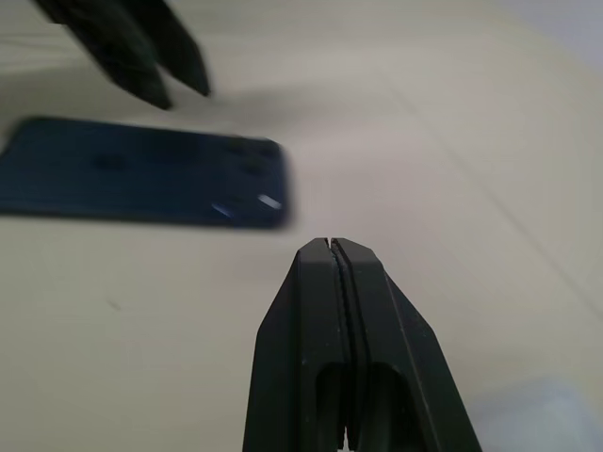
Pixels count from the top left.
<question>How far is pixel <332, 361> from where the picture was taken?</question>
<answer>2.2in.</answer>
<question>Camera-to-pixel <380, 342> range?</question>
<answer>2.4in.</answer>
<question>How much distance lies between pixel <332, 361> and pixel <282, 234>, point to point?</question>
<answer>6.4in.</answer>
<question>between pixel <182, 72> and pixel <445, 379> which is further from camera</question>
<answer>Pixel <182, 72>.</answer>
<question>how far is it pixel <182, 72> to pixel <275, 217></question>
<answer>4.0in.</answer>
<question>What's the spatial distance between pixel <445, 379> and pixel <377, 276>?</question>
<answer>0.9in.</answer>
